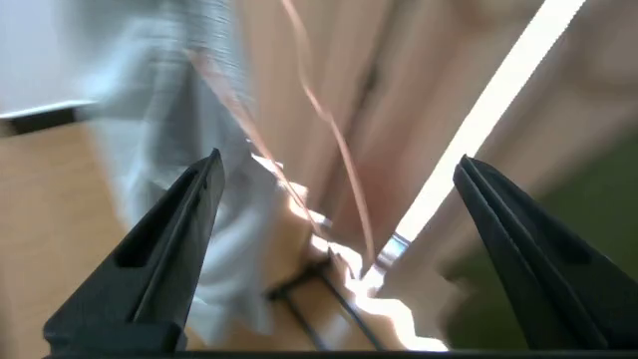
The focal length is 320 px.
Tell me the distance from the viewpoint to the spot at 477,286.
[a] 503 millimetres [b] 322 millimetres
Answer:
a
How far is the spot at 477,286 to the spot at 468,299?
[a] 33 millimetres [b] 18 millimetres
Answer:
a
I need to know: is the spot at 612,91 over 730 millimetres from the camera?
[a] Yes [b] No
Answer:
b
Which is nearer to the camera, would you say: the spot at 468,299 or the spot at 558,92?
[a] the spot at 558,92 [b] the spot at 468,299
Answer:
a
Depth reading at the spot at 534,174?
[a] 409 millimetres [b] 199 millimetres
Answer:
a
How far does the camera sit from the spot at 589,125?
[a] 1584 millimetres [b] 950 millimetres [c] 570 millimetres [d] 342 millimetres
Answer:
d
